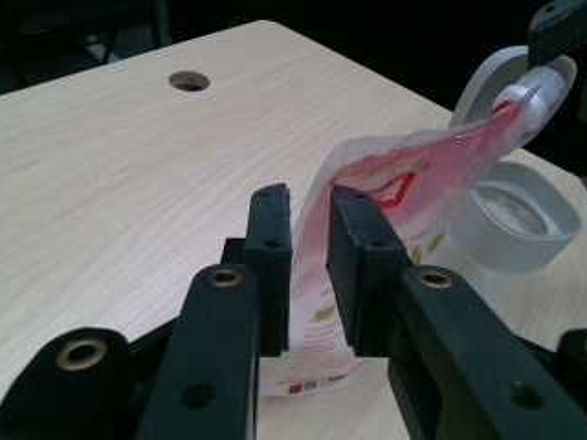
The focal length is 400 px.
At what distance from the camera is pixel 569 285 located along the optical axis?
1.231ft

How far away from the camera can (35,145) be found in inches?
14.13

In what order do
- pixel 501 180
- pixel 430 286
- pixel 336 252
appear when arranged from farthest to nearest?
pixel 501 180 > pixel 336 252 > pixel 430 286

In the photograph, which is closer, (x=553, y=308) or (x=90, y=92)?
(x=553, y=308)

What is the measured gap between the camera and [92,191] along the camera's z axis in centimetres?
33.6

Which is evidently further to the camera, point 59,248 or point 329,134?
point 329,134

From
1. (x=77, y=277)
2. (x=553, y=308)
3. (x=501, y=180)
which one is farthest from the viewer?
(x=553, y=308)

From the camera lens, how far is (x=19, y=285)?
267mm

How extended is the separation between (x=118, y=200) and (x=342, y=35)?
2.795ft

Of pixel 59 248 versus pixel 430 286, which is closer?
pixel 430 286

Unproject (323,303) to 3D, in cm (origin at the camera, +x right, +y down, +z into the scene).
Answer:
(1.2, 3.4, 16.1)

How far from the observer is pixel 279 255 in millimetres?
81

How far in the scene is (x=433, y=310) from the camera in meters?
0.065

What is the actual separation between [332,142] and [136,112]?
0.714 feet

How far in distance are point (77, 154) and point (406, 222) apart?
329mm

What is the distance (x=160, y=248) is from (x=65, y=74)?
1.526m

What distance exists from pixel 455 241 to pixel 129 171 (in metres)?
0.283

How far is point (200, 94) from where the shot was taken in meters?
0.471

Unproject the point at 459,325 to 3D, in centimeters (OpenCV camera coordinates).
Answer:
(2.6, 1.6, 6.2)

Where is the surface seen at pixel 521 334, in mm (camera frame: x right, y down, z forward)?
(185, 93, 325)

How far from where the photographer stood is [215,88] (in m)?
0.486

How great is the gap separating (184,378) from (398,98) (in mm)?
568

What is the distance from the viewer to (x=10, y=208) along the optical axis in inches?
12.10
